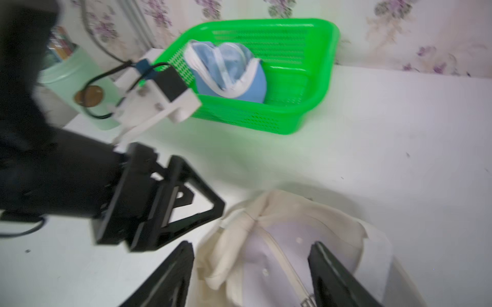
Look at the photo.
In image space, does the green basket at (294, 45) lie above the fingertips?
Yes.

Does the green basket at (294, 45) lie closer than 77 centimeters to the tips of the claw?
Yes.

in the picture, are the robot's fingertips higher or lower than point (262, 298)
Higher.

